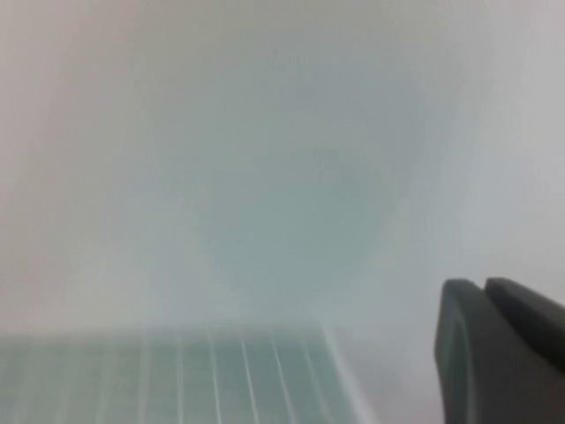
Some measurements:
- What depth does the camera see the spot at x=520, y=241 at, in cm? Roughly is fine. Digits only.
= 73
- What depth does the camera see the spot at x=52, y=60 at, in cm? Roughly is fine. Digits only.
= 56
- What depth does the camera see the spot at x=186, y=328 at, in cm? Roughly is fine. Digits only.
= 75
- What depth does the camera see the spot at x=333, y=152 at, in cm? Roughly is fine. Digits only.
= 64
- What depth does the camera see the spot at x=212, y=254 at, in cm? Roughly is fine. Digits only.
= 70
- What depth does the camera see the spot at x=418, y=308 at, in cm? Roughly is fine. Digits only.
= 76
